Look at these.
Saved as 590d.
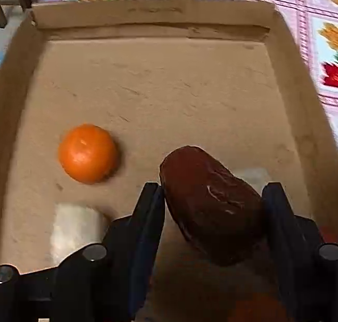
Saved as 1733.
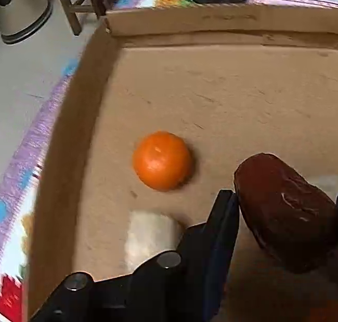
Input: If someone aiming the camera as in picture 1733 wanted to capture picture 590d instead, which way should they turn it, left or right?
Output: right
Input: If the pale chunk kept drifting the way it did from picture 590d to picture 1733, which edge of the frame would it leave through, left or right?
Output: right
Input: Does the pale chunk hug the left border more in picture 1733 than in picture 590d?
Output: no
